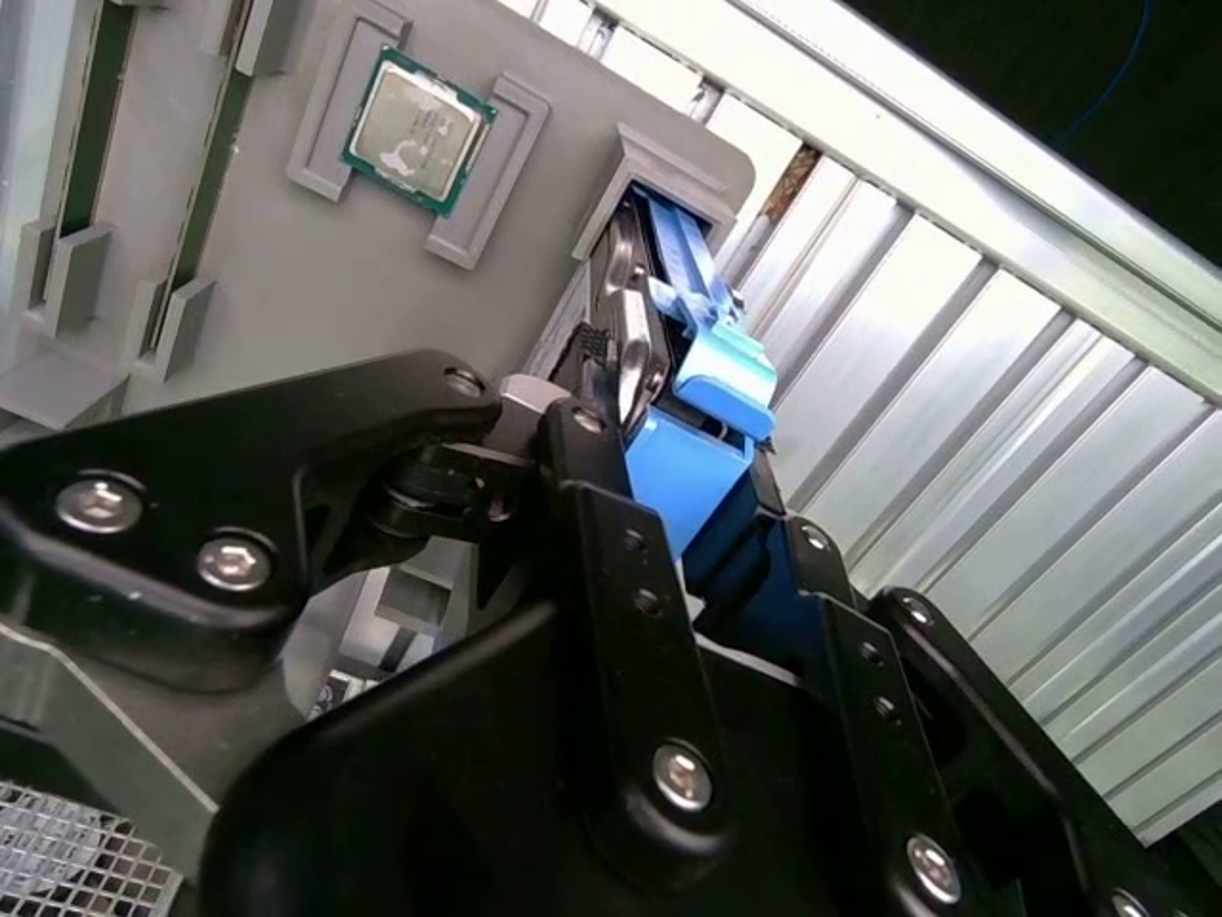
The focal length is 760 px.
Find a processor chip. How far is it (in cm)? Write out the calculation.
Position in the image: (417, 132)
Edge pixels: (363, 104), (472, 159)
Span in the image = sqrt((472 - 363)**2 + (159 - 104)**2) = 122 px
Actual span ~ 3.6 cm
Depth = focal length * actual span / span in the image = 760 * 3.6 / 122 = 22.4 cm
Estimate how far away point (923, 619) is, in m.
0.12
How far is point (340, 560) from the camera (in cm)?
10.0
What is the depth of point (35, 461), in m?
0.07
